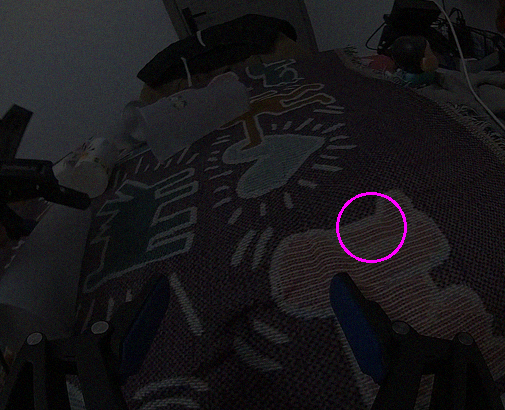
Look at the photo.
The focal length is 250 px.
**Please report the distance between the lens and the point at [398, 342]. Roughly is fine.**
Approx. 6 cm

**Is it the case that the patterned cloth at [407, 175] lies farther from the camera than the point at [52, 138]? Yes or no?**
No

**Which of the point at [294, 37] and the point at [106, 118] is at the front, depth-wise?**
The point at [294, 37]

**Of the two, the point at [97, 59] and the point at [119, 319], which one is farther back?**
The point at [97, 59]

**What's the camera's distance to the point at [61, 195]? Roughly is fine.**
Approx. 18 cm

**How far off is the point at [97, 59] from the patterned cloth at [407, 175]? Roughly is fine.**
Approx. 195 cm

